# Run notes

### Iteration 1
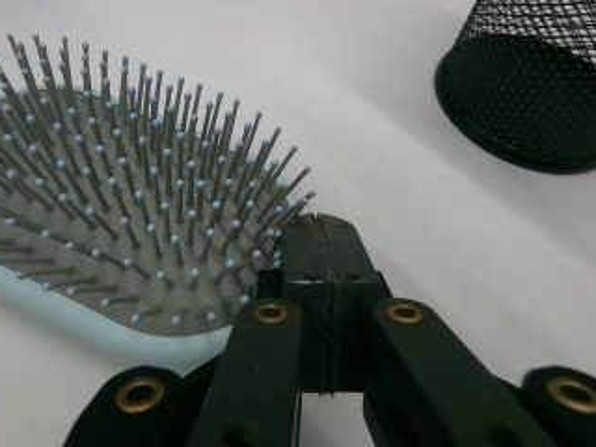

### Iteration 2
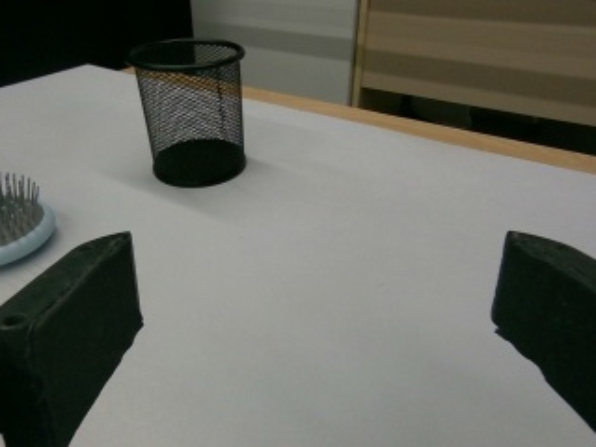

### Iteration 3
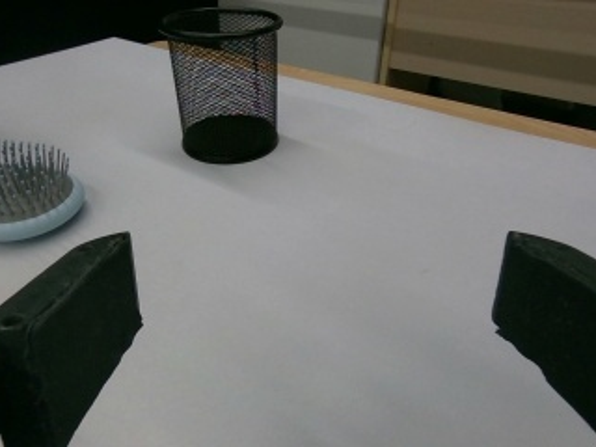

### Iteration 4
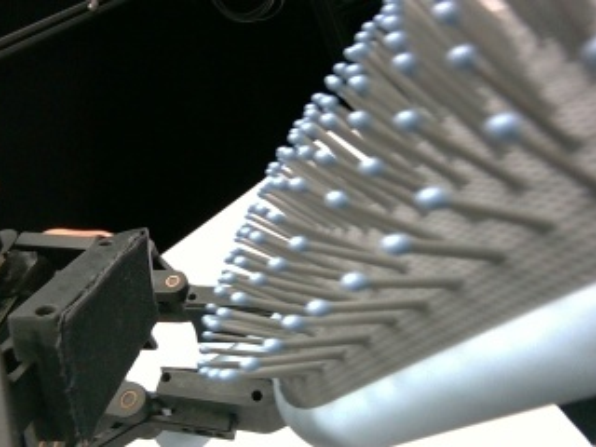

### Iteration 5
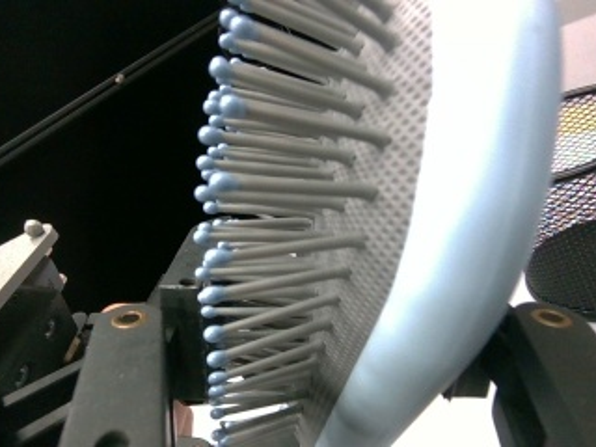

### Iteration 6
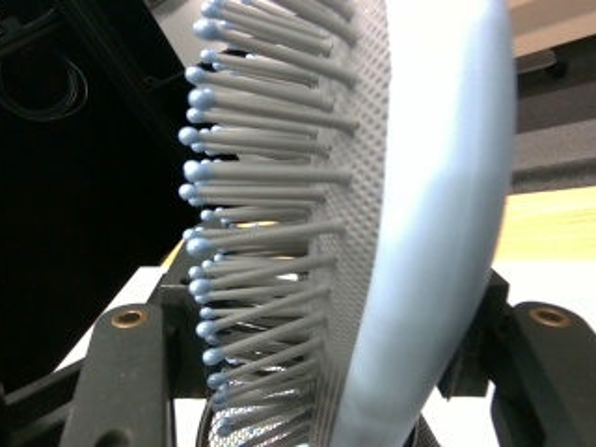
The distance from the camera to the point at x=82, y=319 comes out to 121 centimetres.
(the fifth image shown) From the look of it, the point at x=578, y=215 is 19 centimetres from the camera.
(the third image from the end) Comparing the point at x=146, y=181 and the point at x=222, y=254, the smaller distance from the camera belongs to the point at x=222, y=254.
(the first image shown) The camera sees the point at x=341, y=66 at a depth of 18 centimetres.
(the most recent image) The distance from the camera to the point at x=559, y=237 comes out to 30 centimetres.
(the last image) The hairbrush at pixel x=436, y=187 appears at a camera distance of 5 centimetres.
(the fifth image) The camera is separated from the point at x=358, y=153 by 7 centimetres.
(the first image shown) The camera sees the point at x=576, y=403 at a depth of 5 centimetres.
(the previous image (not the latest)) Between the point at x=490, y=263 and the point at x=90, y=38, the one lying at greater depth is the point at x=90, y=38.
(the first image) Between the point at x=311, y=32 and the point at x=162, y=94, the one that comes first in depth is the point at x=162, y=94.
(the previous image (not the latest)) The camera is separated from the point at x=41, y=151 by 107 centimetres.
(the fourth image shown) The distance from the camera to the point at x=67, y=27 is 102 centimetres.
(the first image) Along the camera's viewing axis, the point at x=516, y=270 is 14 centimetres out.
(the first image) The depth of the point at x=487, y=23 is 15 centimetres.
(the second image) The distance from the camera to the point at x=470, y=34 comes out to 126 centimetres.
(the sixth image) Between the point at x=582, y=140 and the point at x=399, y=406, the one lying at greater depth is the point at x=582, y=140.
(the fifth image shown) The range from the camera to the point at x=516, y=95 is 5 centimetres.
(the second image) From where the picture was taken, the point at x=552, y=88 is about 123 centimetres away.
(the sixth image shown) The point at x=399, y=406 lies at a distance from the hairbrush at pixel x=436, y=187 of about 4 centimetres.
